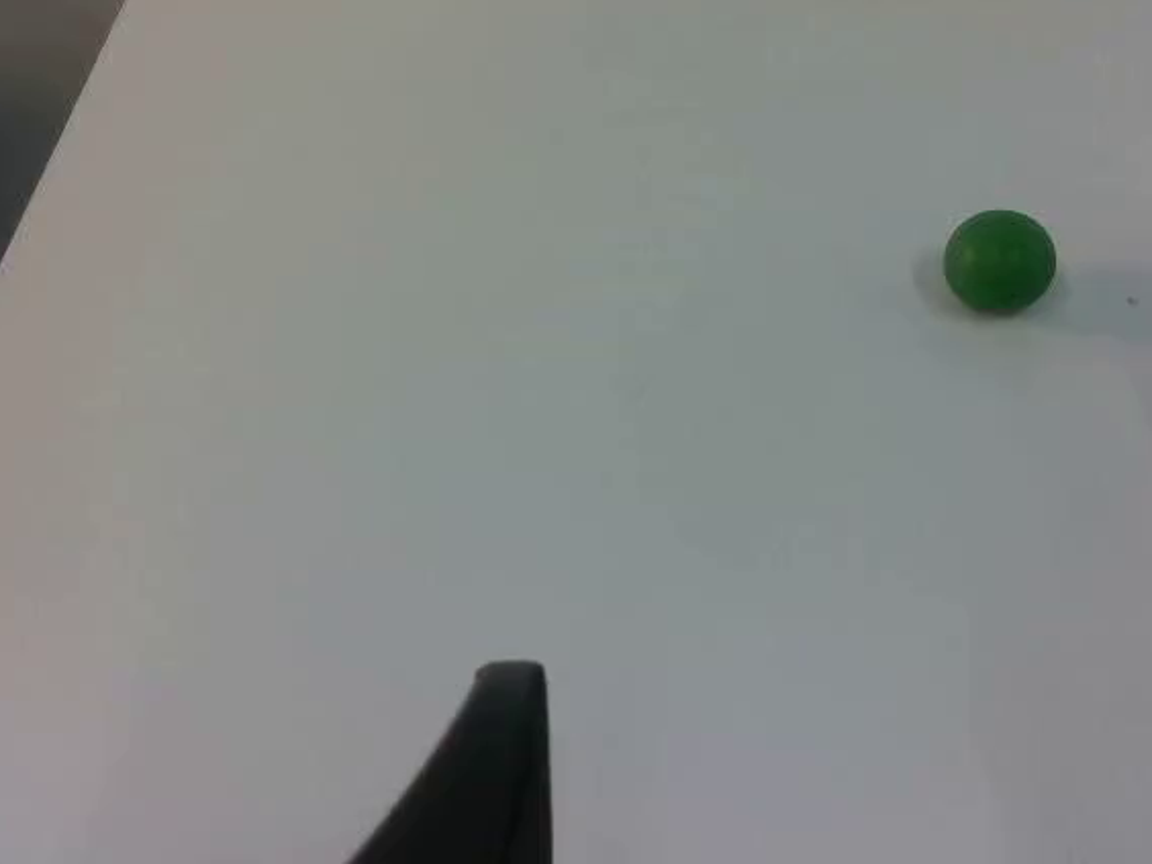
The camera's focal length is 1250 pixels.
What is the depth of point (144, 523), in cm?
47.1
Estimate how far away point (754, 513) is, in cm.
46.4
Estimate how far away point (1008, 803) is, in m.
0.39
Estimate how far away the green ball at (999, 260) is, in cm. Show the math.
Actual size ~ 4.2 cm
Opposite edges: (999, 211), (999, 315)
Size in pixels = 315 - 211 = 104 px
Distance from the camera = focal length * actual size / size in pixels = 1250 * 4.2 / 104 = 50.5 cm
